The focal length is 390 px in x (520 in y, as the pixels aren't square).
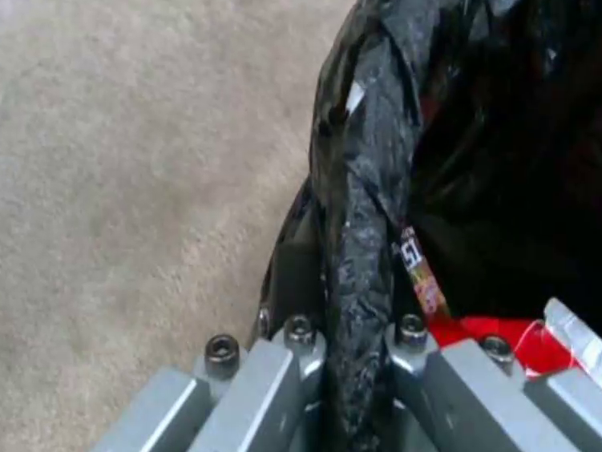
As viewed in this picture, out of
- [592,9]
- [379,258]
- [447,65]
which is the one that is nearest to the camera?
[379,258]

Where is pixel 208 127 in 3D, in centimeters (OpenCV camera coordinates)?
(-8.0, -6.4, 33.9)

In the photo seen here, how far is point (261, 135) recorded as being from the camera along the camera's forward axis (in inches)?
13.86

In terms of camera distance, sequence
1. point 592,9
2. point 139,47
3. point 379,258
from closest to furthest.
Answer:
point 379,258, point 592,9, point 139,47

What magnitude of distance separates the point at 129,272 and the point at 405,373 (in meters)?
0.259

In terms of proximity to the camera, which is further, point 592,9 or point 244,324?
point 244,324

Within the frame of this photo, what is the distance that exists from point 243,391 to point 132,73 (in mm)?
309

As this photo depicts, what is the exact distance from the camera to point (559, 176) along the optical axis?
0.206 meters

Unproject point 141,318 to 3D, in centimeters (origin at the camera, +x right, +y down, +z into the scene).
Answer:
(-12.2, 5.3, 29.4)

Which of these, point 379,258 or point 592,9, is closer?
point 379,258

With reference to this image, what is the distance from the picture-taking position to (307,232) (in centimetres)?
11.9

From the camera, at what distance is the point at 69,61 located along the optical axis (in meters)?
0.313

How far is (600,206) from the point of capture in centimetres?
20.0

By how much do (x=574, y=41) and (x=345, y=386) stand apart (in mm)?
165

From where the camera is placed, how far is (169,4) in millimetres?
349

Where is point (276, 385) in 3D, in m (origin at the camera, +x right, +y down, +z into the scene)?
(-0.005, 0.023, 0.075)

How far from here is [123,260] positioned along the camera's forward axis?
298 millimetres

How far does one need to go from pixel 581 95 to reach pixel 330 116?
5.53 inches

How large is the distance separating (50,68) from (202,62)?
4.71 inches

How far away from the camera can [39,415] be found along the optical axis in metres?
0.263

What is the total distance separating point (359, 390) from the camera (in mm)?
89

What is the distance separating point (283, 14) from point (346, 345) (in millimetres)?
342

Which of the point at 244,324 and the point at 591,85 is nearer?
the point at 591,85
